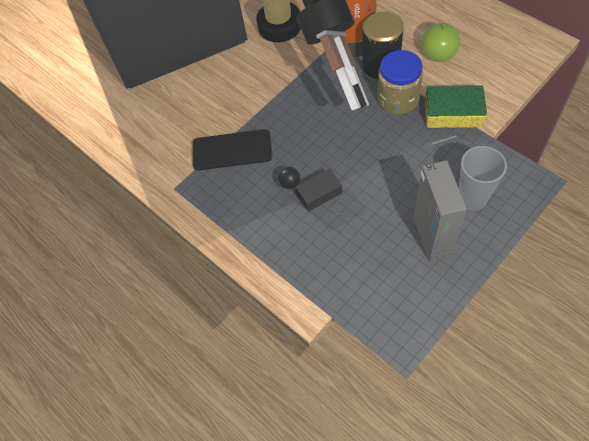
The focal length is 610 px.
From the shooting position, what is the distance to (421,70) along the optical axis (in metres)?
1.073

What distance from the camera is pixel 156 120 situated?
3.910 ft

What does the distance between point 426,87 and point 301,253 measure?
418mm

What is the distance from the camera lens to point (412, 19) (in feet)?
4.132

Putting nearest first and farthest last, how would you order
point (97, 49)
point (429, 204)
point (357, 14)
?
1. point (429, 204)
2. point (357, 14)
3. point (97, 49)

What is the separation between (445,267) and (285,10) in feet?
1.977

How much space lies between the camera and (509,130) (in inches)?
64.20

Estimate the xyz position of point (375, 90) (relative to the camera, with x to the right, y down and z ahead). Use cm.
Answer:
(15.5, -25.1, 117.9)

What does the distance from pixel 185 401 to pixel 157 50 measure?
940mm

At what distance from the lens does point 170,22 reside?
3.771 feet

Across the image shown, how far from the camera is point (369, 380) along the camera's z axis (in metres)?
1.637

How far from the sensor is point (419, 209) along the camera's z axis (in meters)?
0.987

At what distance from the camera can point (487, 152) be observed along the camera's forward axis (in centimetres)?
97.9

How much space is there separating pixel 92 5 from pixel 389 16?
0.524 metres

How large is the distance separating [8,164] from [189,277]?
2.605 feet

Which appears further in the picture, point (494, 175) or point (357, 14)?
point (357, 14)

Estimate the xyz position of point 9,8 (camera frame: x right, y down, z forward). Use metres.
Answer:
(-0.643, -0.479, 1.383)

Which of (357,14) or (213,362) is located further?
(213,362)

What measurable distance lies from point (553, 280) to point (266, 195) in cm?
102.8

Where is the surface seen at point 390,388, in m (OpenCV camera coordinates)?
(0.255, 0.445, 1.623)

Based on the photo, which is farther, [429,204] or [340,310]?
[340,310]

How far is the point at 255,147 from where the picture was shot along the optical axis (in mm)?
1130

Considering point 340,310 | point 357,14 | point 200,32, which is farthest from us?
point 200,32
